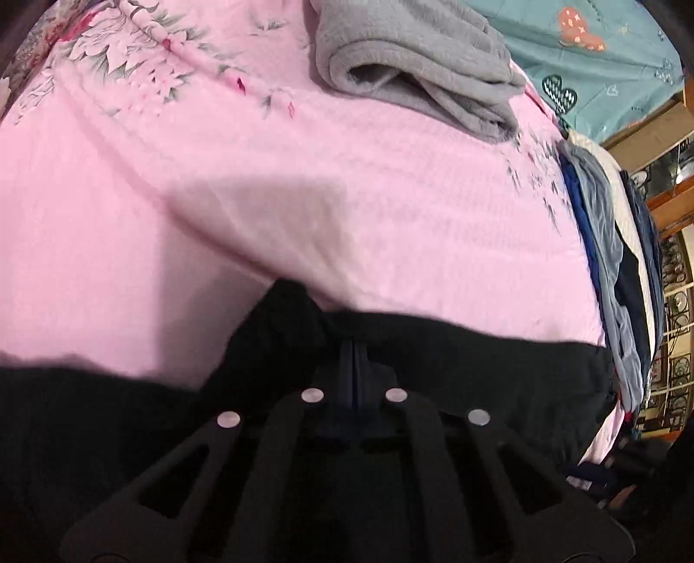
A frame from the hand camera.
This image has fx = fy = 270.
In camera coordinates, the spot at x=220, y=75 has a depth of 13.4 centimetres.
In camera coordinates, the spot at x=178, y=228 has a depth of 11.3 centimetres.
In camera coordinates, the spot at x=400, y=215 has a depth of 16.7 centimetres.
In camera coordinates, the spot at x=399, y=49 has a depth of 12.9 centimetres.
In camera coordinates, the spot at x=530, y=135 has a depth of 32.6 centimetres.
